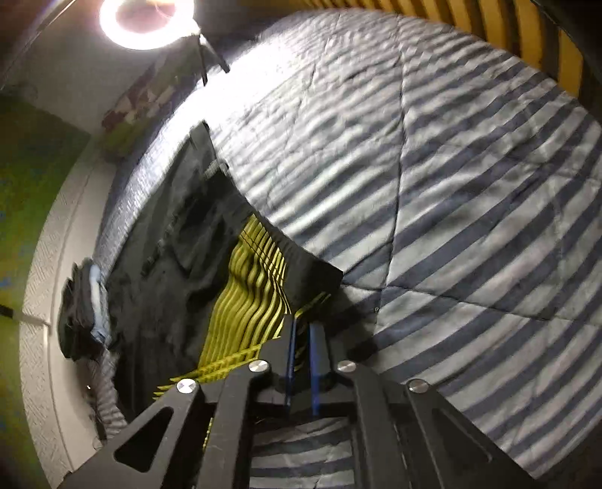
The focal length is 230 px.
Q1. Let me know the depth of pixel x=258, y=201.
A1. 19.0cm.

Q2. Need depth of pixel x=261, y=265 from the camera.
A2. 16.8cm.

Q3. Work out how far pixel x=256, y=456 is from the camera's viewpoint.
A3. 12.5cm.

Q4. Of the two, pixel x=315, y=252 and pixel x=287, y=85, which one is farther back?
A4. Pixel x=287, y=85.

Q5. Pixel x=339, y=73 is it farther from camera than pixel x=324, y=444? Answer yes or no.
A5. Yes.

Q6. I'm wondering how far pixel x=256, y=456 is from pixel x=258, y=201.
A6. 20.7cm.

